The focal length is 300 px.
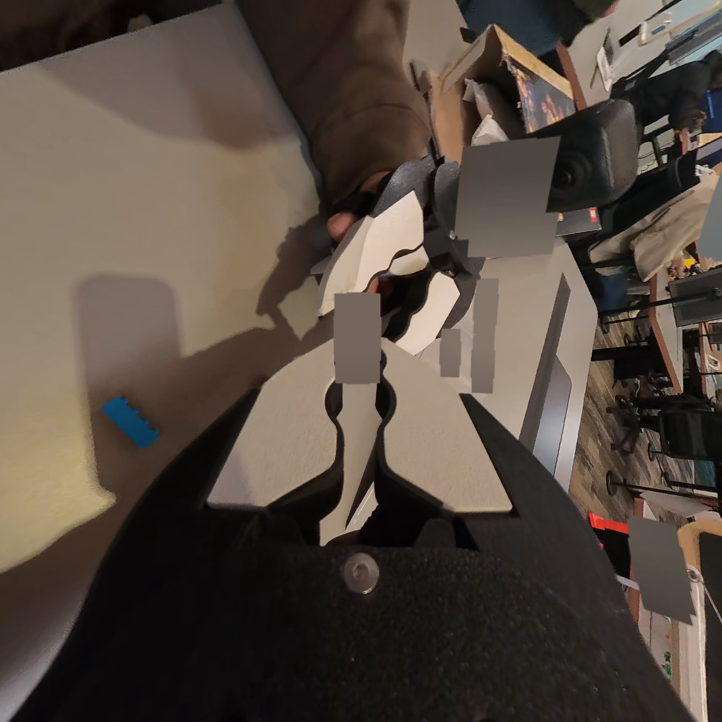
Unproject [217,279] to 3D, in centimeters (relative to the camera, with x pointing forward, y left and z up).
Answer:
(21.7, 10.3, 5.8)

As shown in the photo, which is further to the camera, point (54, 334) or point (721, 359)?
point (721, 359)

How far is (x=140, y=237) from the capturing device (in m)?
0.192

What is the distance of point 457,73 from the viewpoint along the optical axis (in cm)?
39.5

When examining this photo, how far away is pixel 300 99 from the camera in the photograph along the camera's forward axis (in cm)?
25.4

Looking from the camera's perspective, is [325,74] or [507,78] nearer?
[325,74]

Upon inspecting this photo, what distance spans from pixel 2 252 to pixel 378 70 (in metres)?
0.268

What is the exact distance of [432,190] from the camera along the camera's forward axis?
0.179m

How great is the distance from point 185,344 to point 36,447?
0.287 feet

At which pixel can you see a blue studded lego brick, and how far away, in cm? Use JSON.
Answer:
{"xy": [129, 422], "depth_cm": 17.2}

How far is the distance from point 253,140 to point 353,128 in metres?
0.081

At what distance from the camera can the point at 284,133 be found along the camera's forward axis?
0.263 m

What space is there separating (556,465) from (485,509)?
1.851 feet

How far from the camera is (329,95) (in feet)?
0.786

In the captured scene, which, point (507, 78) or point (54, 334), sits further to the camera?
point (507, 78)

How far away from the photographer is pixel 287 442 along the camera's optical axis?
7.8 cm

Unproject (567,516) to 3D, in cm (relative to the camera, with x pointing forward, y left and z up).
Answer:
(6.3, -4.3, -3.2)

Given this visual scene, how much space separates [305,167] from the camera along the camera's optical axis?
273 millimetres
